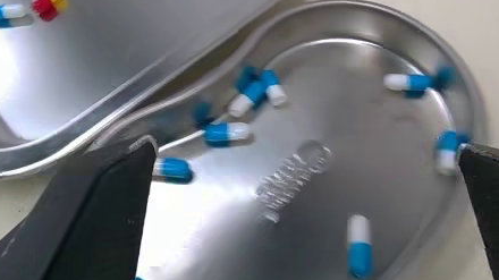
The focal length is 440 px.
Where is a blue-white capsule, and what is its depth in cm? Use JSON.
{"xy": [358, 226], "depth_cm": 17.4}
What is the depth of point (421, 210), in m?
0.178
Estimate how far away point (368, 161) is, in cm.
19.3
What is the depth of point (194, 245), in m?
0.177
